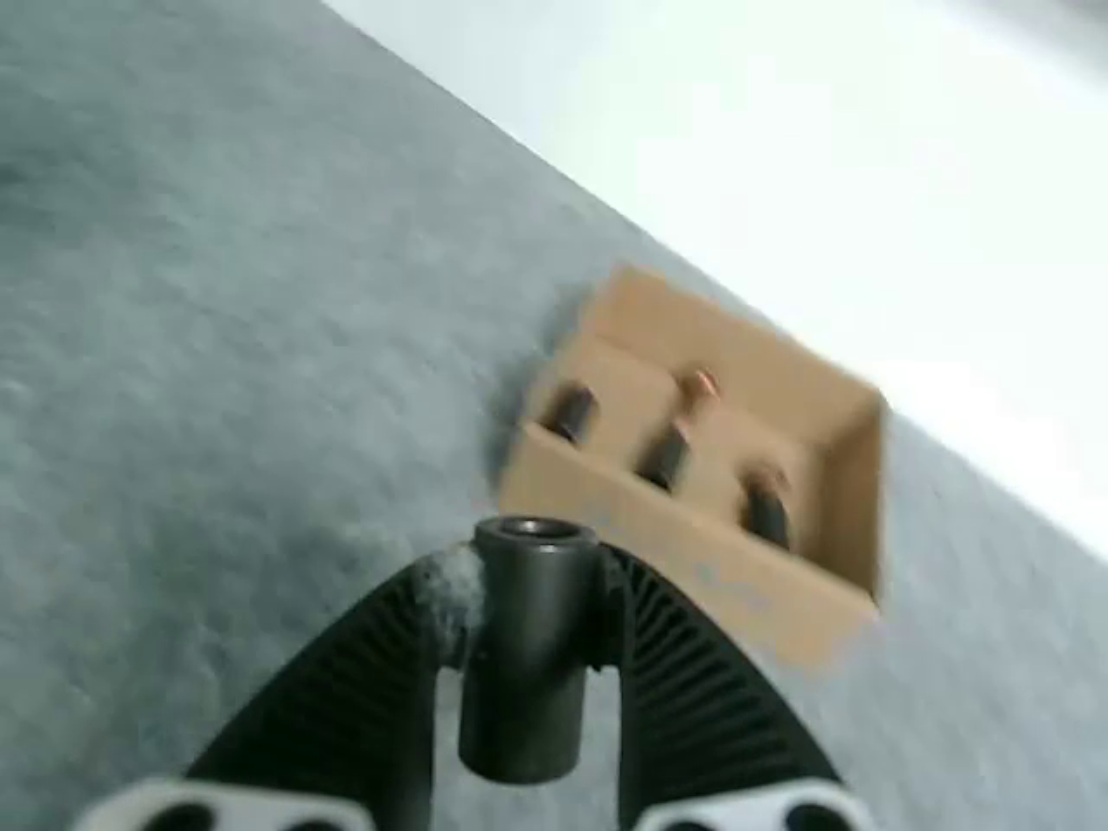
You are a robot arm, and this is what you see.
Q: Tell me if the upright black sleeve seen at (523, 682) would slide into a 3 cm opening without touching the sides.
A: yes
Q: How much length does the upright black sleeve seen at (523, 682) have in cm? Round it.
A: about 4 cm
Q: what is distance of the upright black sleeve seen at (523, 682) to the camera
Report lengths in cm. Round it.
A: about 11 cm
